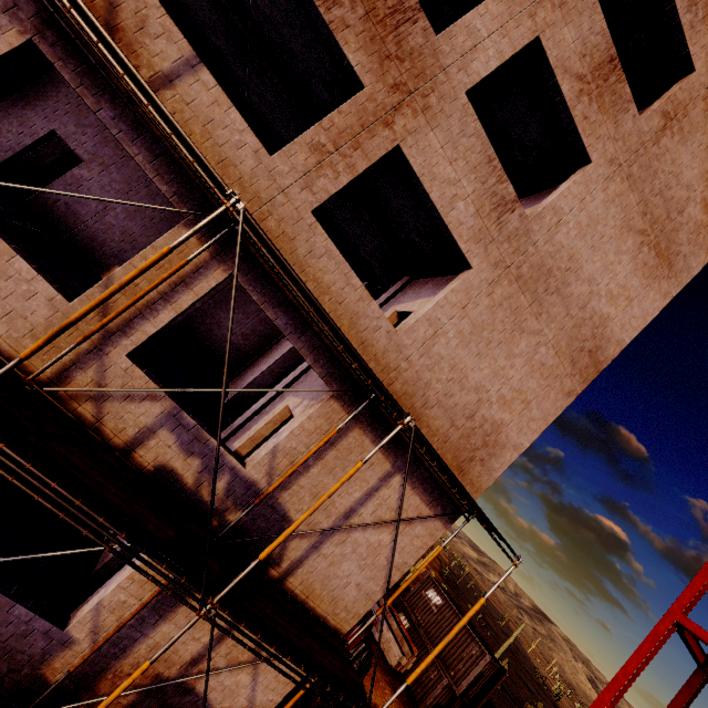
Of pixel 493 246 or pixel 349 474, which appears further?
pixel 493 246

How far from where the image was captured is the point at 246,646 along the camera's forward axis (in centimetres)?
535

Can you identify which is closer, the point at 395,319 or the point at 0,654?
the point at 0,654

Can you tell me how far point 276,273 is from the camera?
615 cm

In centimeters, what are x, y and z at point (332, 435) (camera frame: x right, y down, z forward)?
(-42, 158, 689)

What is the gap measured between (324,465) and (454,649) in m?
20.7

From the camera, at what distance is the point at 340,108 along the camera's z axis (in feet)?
20.8

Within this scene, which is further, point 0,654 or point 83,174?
point 83,174

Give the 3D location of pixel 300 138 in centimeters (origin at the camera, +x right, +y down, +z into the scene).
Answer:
(-94, -377, 620)

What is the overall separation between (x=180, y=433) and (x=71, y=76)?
18.4ft

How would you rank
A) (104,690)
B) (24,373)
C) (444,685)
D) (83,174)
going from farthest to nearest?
(444,685) → (83,174) → (104,690) → (24,373)

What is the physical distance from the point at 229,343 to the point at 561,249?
7833 millimetres

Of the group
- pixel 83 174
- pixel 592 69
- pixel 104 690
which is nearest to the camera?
pixel 104 690

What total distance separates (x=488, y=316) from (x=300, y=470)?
5247 millimetres

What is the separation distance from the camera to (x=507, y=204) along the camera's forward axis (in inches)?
303

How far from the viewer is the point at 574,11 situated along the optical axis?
753cm

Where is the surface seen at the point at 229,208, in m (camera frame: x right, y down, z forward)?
(-1.55, -1.82, 4.42)

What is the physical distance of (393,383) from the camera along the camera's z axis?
24.4ft

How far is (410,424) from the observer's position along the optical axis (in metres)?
5.68

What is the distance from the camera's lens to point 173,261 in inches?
231

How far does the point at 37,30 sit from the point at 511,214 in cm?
848

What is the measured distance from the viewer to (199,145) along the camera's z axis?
5.73 m

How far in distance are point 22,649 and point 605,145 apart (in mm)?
15330
